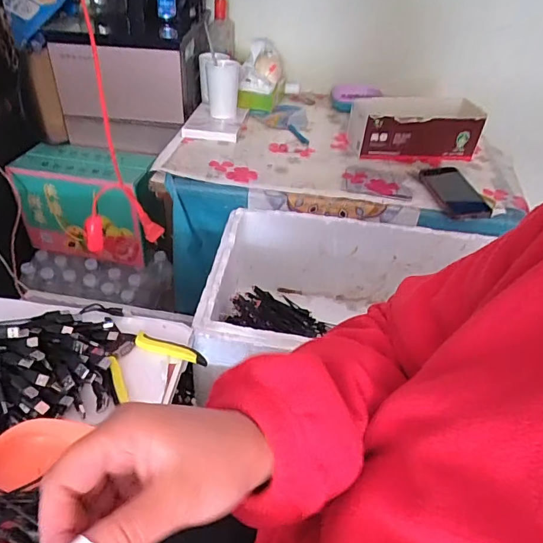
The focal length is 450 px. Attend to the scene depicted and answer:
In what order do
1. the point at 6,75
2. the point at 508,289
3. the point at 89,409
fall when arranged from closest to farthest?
the point at 508,289 → the point at 89,409 → the point at 6,75

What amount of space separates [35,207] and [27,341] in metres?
0.68

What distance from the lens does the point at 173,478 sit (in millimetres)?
218

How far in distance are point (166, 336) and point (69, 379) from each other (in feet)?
0.46

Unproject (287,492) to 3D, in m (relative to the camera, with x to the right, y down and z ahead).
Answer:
(0.009, 0.128, 0.260)

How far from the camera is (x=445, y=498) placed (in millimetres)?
221

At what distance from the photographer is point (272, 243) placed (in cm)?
90.7

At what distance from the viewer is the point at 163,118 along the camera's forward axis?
1.08 metres

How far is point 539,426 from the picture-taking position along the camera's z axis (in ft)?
0.65

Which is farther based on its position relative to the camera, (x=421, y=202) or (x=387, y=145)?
(x=387, y=145)

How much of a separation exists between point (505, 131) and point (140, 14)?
106.8cm

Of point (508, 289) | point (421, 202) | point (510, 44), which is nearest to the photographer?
point (508, 289)

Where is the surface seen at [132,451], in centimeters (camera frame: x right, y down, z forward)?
(-7.0, 9.1, 22.2)

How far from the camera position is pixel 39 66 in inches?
40.74

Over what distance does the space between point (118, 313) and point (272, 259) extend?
389 millimetres

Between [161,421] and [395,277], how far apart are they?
28.38 inches

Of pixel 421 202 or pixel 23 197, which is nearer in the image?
pixel 421 202

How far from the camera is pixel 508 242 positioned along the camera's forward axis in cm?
27.4

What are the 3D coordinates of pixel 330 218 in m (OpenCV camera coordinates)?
(0.108, -0.097, 0.853)

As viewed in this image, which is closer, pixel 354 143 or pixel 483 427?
pixel 483 427

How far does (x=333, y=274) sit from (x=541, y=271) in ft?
2.29

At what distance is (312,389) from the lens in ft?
0.88

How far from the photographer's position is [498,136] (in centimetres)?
141.1
